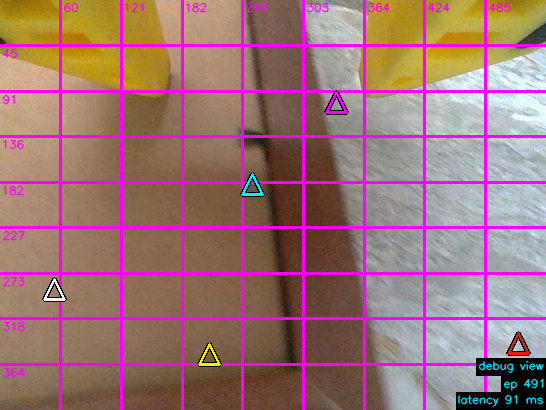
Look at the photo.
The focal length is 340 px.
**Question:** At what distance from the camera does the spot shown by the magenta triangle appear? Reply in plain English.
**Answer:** From where the picture was taken, the spot shown by the magenta triangle is about 10.8 cm away.

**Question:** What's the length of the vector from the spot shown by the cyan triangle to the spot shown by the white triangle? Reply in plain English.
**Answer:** The spot shown by the white triangle lies at a distance from the spot shown by the cyan triangle of about 4.8 cm.

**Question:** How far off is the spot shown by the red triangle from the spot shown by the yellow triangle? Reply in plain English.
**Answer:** The 3D distance between the spot shown by the yellow triangle and the spot shown by the red triangle comes to 7.5 cm.

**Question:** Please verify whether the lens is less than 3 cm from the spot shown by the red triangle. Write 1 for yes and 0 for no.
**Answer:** 0

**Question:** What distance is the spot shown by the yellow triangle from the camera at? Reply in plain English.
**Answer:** Measured from the camera, the spot shown by the yellow triangle is 6.7 cm away.

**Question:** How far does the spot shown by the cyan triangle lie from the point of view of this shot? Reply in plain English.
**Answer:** The distance between the lens and the spot shown by the cyan triangle is 8.5 cm.

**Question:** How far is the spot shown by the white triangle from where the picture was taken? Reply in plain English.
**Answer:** The depth at the spot shown by the white triangle is 6.7 cm.

